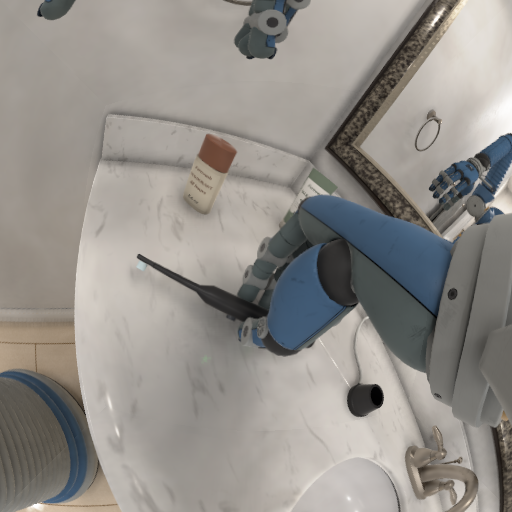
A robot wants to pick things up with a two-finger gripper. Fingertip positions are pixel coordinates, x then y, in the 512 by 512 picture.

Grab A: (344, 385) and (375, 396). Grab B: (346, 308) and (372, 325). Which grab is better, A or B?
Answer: A

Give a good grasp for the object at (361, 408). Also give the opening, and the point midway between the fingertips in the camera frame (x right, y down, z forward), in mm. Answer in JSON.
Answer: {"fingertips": [[352, 423], [368, 381]], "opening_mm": 90, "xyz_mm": [172, 237, 281]}

